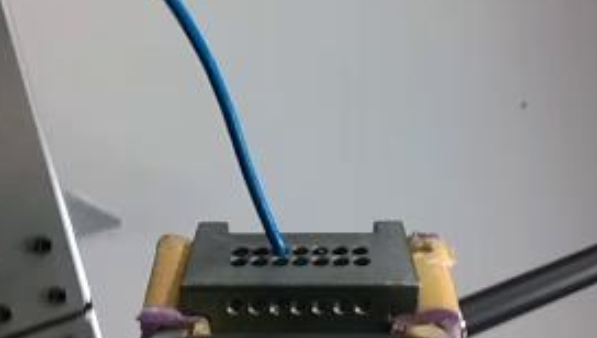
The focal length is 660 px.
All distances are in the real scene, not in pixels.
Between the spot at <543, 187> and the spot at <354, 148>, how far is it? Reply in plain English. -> Measured in 3D, the distance from the spot at <354, 148> to the spot at <543, 187> is 0.42 meters.
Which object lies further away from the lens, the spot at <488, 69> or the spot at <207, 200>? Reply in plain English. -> Between the spot at <207, 200> and the spot at <488, 69>, the one that lies farther from the camera is the spot at <488, 69>.
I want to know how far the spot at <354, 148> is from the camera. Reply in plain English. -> The camera is separated from the spot at <354, 148> by 1.17 meters.
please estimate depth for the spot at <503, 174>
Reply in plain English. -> In camera coordinates, the spot at <503, 174> has a depth of 1.28 meters.
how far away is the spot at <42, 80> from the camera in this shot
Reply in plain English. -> The spot at <42, 80> appears at a camera distance of 0.97 meters.
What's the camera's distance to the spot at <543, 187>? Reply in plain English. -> The camera is separated from the spot at <543, 187> by 1.31 meters.
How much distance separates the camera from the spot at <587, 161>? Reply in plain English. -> From the lens, the spot at <587, 161> is about 1.36 meters away.
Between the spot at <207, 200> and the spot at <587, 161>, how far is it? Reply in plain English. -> As the crow flies, the spot at <587, 161> to the spot at <207, 200> is 0.80 meters.
